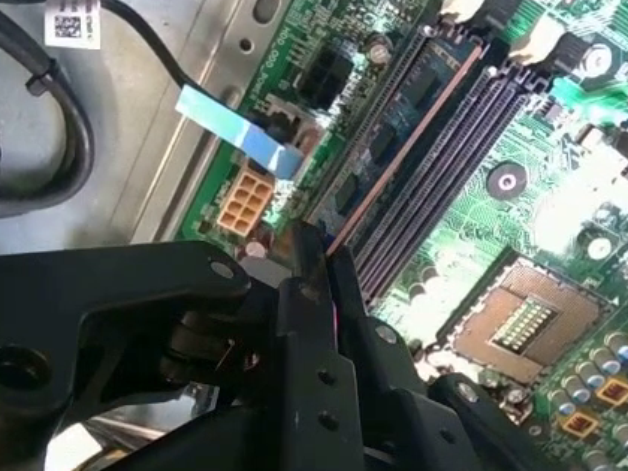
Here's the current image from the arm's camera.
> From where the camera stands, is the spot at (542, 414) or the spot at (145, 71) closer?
The spot at (145, 71) is nearer the lens.
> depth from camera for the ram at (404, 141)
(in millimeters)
Close to 166 millimetres.
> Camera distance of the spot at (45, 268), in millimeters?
About 85 millimetres from the camera.
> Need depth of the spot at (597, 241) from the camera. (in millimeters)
It's roughly 188 millimetres from the lens.
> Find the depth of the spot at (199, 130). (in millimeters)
Depth: 180 millimetres.
